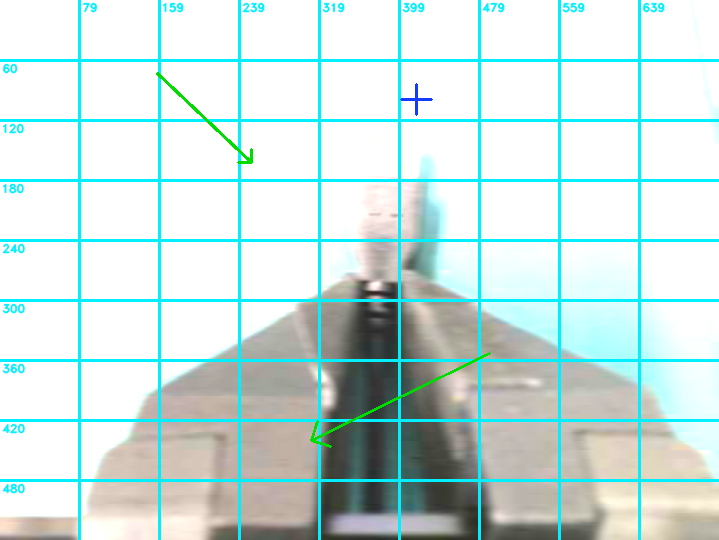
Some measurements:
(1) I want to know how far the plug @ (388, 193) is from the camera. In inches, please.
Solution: Approximately 6.2 inches.
